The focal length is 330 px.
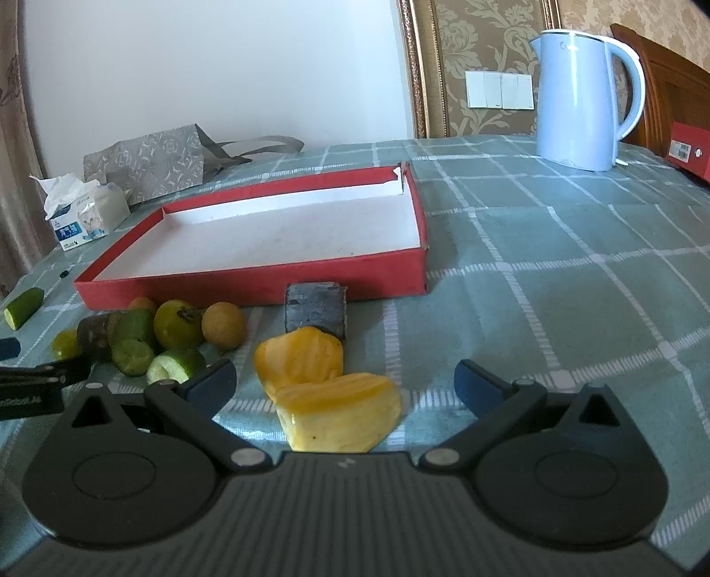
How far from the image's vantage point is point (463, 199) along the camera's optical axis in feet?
1.118

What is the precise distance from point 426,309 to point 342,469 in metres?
0.163

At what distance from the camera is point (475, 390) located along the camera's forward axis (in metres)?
0.110

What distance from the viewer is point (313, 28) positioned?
2.084 feet

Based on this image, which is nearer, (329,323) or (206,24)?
(329,323)

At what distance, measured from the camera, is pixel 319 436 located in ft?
0.393

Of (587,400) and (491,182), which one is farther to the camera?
(491,182)

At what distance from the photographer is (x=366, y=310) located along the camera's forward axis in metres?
0.215

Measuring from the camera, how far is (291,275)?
21.8cm

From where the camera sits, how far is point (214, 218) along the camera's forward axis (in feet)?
1.305

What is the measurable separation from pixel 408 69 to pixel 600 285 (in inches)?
24.84

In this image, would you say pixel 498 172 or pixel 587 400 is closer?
pixel 587 400

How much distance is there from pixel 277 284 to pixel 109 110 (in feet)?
3.234

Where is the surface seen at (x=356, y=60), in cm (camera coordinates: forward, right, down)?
(68.2, 2.7, -54.3)

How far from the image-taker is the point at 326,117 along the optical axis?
2.516 feet

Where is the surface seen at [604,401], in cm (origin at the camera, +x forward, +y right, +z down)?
(6.4, 6.9, 3.2)

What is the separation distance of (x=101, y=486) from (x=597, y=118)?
624mm
